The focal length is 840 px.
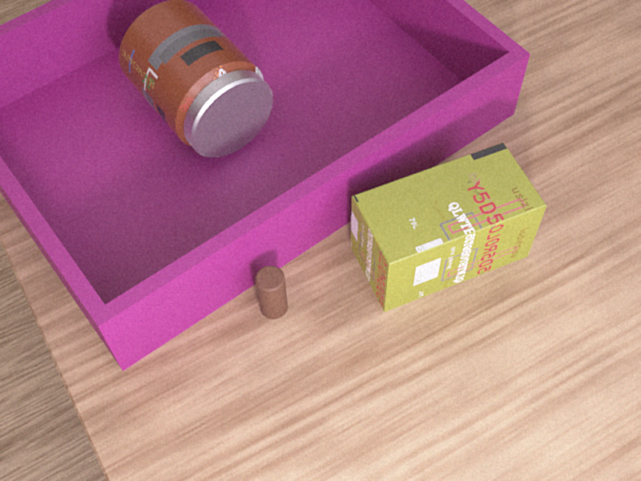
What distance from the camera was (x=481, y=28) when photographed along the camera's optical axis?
2.281 feet

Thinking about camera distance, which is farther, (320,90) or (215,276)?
(320,90)

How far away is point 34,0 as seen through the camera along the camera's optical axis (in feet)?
6.49

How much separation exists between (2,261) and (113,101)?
37.64 inches

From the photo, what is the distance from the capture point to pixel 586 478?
0.57 meters

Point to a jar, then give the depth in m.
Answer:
(195, 78), 0.655 m

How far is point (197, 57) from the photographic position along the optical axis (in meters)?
0.66

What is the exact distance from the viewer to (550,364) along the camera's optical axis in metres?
0.62

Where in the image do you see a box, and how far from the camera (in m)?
(445, 225), 0.595 m

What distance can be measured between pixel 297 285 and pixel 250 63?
185 mm

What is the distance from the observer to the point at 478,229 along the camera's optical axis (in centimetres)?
59.3

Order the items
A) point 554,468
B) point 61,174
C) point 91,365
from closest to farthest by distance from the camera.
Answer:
point 554,468, point 91,365, point 61,174

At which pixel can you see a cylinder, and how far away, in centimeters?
(272, 292), 60.2 centimeters

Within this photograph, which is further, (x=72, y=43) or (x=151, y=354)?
(x=72, y=43)

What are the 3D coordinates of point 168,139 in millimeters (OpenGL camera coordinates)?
(-133, 88, -731)

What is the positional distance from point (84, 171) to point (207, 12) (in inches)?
8.35

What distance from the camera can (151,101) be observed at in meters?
0.70

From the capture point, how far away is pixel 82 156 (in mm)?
723

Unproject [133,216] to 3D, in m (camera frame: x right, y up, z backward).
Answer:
(-0.154, 0.020, -0.690)

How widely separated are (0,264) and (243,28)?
99.0cm
